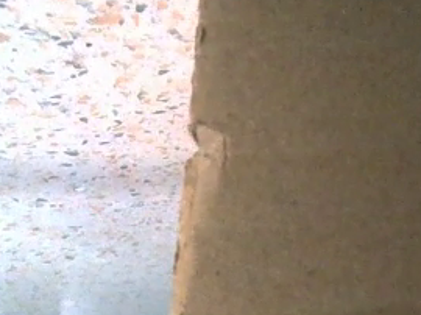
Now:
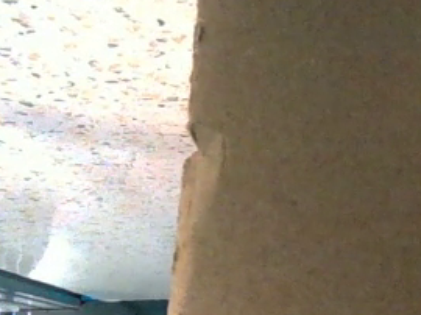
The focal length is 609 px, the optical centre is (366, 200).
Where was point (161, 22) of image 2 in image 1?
hidden
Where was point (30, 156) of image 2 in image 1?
[70, 211]
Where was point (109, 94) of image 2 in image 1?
[155, 126]
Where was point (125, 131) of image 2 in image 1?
[167, 164]
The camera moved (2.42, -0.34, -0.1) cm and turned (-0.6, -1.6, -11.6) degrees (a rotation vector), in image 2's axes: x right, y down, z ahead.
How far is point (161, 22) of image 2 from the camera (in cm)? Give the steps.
In image 1: hidden, so can't triangulate
Estimated depth ≈ 13.7 cm
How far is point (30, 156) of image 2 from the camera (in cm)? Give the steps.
In image 1: (70, 211)
Lens distortion: small
With the camera's turn undone = (70, 211) rotated by (0.6, 1.6, 11.6) degrees = (95, 147)
Shift in x = 95 - 30 = 65 px
Pixels from centre = 95 - 366 = -271 px
Depth = (focal length · move right - pixels from centre · move ahead) / shift = (609 · 2.42 - (-271) · (-0.1)) / 65 = (1473.78 - 27.1) / 65 = 1446.68 / 65 = 22.3 cm
